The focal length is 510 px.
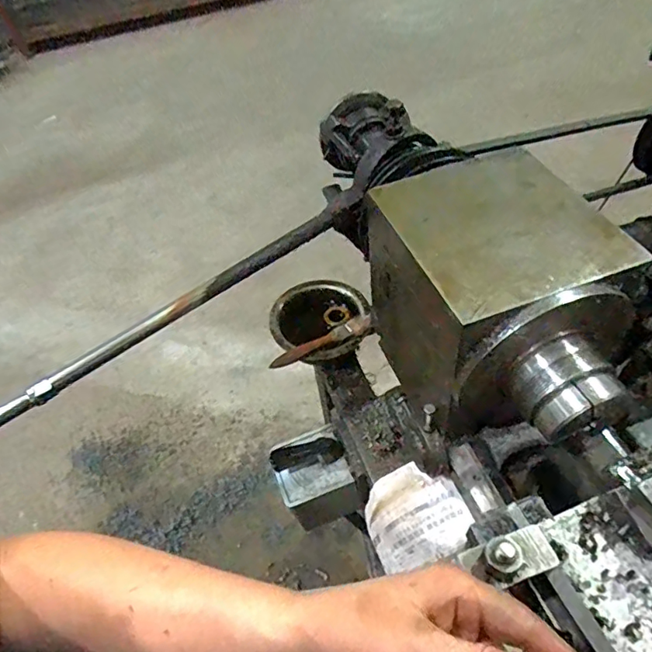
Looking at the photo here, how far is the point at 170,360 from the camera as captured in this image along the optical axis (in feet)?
5.62

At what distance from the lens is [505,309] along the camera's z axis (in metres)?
0.35

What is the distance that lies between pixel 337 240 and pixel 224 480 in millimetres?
862

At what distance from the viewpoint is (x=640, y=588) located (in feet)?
1.05

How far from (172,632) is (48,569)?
84 mm

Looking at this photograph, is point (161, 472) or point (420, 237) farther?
point (161, 472)

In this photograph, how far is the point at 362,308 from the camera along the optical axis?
693 millimetres

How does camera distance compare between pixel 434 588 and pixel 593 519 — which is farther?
pixel 593 519

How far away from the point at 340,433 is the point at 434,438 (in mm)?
215

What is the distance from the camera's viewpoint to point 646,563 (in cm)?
32.7

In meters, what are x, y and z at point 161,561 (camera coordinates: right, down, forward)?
(-0.094, 0.134, 0.290)

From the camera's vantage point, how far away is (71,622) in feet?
0.91

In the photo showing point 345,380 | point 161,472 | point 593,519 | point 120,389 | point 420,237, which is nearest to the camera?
point 593,519

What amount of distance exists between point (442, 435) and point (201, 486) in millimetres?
1090

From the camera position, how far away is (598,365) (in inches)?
14.38

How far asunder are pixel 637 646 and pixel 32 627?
1.139 feet

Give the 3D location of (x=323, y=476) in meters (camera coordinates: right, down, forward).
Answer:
(-0.004, 0.195, 0.659)

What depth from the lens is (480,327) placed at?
1.158 feet

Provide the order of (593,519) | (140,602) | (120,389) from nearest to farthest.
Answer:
(140,602), (593,519), (120,389)

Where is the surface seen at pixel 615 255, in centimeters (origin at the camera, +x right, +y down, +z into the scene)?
(21.0, -5.1, 36.9)

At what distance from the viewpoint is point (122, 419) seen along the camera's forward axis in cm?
157.9

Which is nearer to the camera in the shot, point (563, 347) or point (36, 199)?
point (563, 347)

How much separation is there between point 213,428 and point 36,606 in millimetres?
1251
